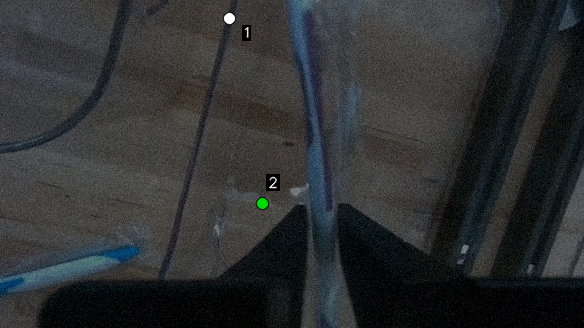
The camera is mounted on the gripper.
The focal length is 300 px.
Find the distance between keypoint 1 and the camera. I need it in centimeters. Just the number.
17.3

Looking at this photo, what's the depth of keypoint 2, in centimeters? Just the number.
19.1

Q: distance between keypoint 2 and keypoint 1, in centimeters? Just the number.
11.4

